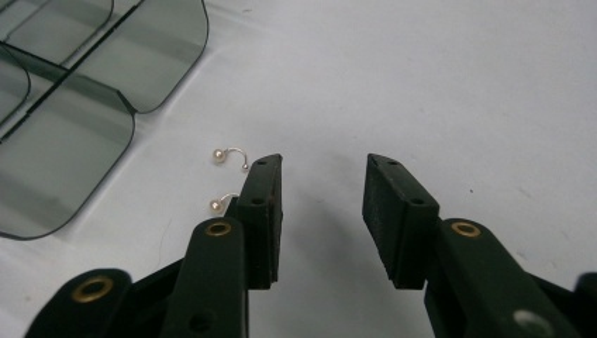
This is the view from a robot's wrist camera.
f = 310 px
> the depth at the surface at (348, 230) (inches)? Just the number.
4.7
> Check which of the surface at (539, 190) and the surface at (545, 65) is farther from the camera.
surface at (545, 65)
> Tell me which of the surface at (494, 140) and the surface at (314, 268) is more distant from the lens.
surface at (494, 140)
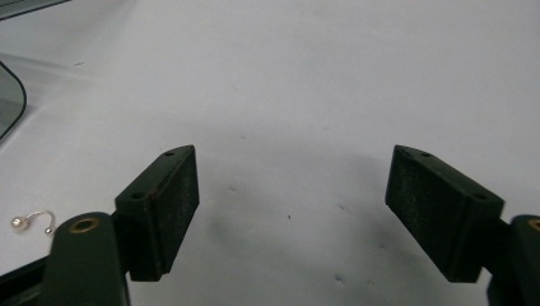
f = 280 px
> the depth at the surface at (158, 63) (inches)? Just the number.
6.2
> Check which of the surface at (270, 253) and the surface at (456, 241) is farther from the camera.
surface at (270, 253)
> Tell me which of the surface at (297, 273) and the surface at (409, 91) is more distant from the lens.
surface at (409, 91)
